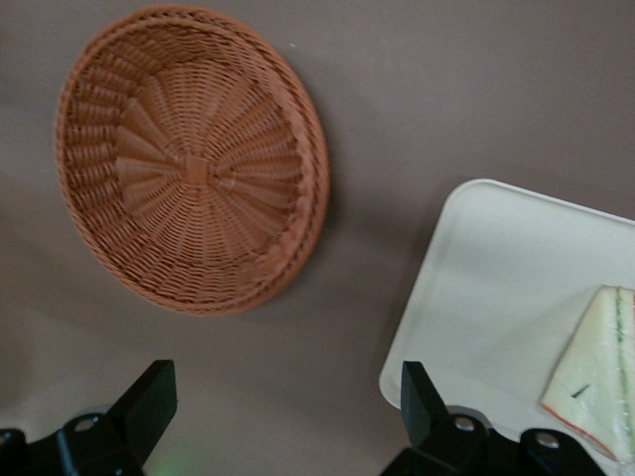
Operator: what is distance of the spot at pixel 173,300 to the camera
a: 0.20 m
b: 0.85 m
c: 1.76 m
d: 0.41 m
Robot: d
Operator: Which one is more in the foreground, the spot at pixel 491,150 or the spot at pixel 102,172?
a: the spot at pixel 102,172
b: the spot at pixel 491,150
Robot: b
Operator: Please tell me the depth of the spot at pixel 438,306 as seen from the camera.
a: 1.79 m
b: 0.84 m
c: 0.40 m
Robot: c
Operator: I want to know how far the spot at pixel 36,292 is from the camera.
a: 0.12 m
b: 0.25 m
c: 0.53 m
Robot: c
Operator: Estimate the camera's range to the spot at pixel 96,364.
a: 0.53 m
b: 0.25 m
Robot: a
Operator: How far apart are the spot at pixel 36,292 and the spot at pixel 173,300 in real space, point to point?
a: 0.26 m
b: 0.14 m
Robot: a
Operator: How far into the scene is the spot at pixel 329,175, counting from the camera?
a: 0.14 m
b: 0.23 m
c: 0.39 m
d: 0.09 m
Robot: c
